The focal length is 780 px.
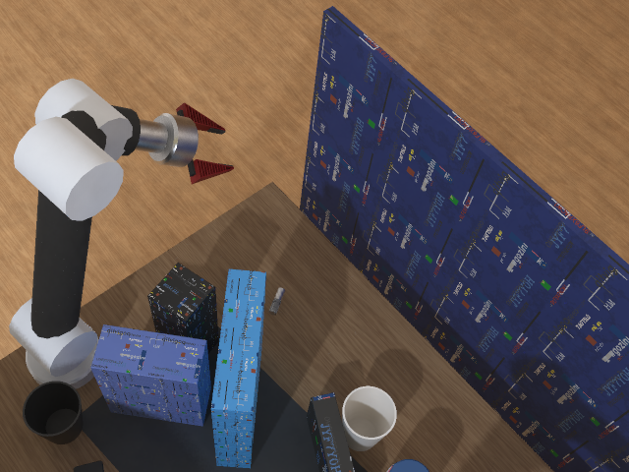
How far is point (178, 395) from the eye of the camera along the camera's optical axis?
115.6cm

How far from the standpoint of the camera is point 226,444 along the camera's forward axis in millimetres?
1136

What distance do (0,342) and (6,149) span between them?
703 millimetres

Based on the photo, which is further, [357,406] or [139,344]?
[357,406]

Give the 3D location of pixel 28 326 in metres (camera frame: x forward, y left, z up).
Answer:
(1.186, 0.434, -0.138)

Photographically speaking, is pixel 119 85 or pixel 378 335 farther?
pixel 119 85

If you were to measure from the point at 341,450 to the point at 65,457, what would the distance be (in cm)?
43.9

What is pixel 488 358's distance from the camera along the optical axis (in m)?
1.45

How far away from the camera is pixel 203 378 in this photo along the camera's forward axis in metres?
1.18

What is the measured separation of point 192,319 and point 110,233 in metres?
1.43

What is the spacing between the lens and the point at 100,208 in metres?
1.00

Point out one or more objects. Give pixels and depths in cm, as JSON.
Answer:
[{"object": "cup", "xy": [54, 412], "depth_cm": 126.2}, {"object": "box", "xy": [153, 375], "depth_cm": 110.1}]

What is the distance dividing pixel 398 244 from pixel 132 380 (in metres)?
0.58

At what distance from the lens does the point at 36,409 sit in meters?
1.21

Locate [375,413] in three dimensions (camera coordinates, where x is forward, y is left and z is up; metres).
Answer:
(1.266, -0.100, -0.288)

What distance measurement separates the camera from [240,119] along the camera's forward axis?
2.77 m

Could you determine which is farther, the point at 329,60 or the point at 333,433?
the point at 329,60

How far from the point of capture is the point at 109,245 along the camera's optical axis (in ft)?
8.12
